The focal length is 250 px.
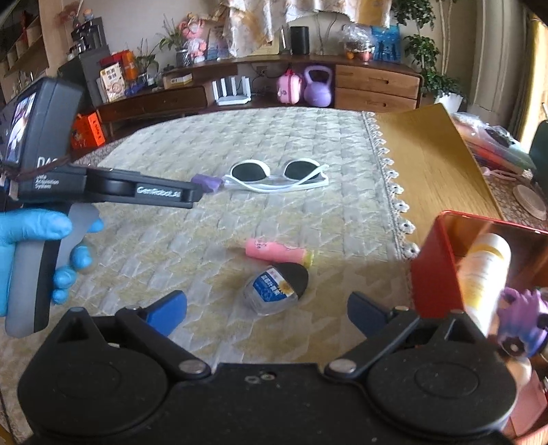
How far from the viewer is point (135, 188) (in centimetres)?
15.1

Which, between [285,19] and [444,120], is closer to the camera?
[444,120]

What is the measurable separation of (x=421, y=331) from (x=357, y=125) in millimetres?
455

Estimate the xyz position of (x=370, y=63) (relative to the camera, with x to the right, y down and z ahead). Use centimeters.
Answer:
(61.5, -103.8, 120.7)

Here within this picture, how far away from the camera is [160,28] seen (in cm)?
142.2

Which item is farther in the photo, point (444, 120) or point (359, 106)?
point (359, 106)

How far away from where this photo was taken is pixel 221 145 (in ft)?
1.341

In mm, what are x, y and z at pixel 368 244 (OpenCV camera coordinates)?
(96, 11, 236)

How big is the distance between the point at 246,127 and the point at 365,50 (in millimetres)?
1299

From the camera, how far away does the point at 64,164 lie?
110mm

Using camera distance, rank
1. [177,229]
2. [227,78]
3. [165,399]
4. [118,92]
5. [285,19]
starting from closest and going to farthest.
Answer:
1. [165,399]
2. [177,229]
3. [285,19]
4. [227,78]
5. [118,92]

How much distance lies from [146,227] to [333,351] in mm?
239

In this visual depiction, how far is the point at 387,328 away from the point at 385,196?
0.815 ft

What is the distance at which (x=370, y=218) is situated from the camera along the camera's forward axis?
0.261 m

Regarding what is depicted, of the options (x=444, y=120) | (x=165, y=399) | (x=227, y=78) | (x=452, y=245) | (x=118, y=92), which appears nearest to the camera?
(x=165, y=399)

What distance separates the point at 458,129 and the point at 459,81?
134.5 centimetres

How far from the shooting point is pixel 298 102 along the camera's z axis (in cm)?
145.9

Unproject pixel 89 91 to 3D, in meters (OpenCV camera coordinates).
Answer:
(-1.607, -1.278, 1.589)

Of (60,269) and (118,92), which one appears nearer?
(60,269)

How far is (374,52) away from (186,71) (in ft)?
4.214

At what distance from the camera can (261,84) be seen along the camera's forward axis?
1.652m

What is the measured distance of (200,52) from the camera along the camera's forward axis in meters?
1.508

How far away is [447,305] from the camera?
0.423 feet
